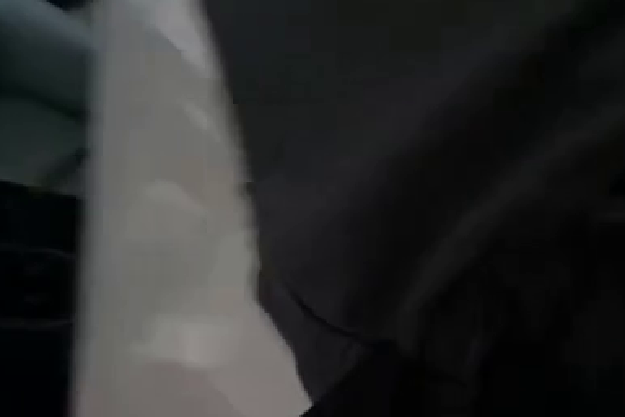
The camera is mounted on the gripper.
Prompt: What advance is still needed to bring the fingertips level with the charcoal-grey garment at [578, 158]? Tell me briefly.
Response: The charcoal-grey garment at [578, 158] is 0.021 meters ahead.

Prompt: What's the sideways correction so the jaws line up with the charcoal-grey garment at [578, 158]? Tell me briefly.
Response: About 0.031 meters to the right, I think.

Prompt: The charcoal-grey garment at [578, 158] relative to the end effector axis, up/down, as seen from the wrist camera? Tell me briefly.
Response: Should be 0.038 meters up.

